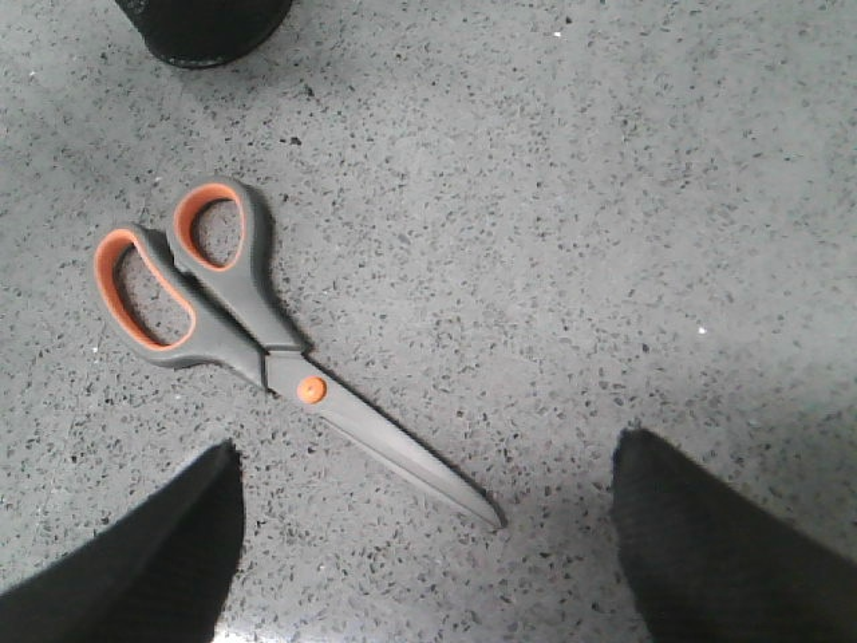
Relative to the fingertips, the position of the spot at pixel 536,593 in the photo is lower.
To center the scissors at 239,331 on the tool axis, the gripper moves 0.07 m to the left and 0.03 m down.
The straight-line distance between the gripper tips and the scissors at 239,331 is 0.16 m.
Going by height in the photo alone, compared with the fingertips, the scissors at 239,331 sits higher.
